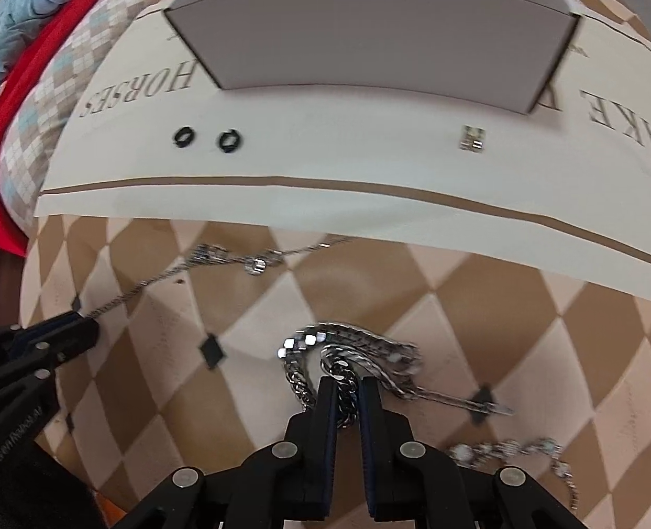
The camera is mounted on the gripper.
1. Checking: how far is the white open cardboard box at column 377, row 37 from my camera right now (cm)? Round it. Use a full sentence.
Relative to the camera, the white open cardboard box at column 377, row 37 sits at a depth of 12 centimetres.
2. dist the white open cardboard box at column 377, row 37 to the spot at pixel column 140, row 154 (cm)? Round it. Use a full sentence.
A straight line from the white open cardboard box at column 377, row 37 to the spot at pixel column 140, row 154 would be 15 centimetres long.
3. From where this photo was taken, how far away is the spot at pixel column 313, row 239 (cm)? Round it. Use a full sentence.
Measured from the camera, the spot at pixel column 313, row 239 is 14 centimetres away.
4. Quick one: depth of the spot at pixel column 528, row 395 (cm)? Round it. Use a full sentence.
From where the picture was taken, the spot at pixel column 528, row 395 is about 11 centimetres away.
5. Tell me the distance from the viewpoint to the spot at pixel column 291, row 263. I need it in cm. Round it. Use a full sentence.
The distance from the camera to the spot at pixel column 291, row 263 is 14 centimetres.
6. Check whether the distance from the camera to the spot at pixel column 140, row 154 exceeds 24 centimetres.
nope
